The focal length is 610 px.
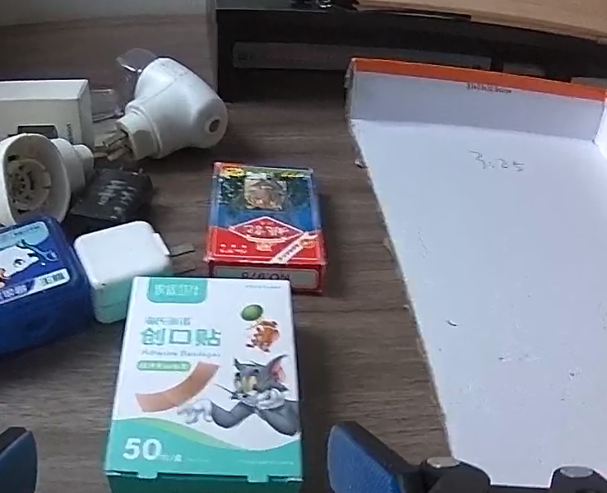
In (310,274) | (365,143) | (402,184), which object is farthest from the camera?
(365,143)

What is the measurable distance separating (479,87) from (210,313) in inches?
11.68

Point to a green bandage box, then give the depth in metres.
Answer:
(208, 387), 0.223 metres

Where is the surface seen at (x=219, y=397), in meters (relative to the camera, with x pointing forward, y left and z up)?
(0.220, 0.030, -0.055)

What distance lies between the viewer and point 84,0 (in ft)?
1.892

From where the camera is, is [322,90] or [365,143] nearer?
[365,143]

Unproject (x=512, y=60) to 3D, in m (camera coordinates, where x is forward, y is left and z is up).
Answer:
(0.538, -0.202, 0.173)

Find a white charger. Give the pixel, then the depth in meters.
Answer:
[122, 259], 0.274 meters

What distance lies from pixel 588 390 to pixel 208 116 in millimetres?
266

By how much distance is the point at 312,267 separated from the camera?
0.299 meters

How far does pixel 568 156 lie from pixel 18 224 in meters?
0.393

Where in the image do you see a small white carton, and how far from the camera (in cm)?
(23, 111), 33.1 cm

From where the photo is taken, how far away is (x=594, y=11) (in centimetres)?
45.1

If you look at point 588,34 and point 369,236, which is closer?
point 369,236

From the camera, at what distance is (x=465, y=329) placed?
0.302 meters

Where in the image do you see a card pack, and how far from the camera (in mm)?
(266, 226), 317 mm

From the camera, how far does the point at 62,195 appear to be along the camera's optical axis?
1.012ft

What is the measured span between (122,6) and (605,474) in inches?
23.27

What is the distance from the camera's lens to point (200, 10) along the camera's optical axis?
0.606 metres

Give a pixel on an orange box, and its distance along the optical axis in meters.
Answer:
[590,288], 0.338 meters

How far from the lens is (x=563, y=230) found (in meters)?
0.377

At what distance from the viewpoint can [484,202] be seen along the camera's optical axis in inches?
15.23
